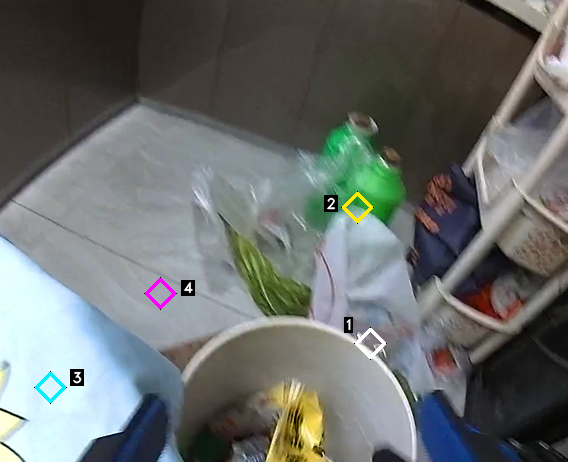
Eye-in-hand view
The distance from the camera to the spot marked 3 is 6in.
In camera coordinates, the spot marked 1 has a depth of 34in.
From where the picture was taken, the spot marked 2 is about 33in away.
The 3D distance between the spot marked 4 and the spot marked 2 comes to 19in.
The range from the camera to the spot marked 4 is 34in.
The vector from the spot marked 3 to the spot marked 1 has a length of 31in.
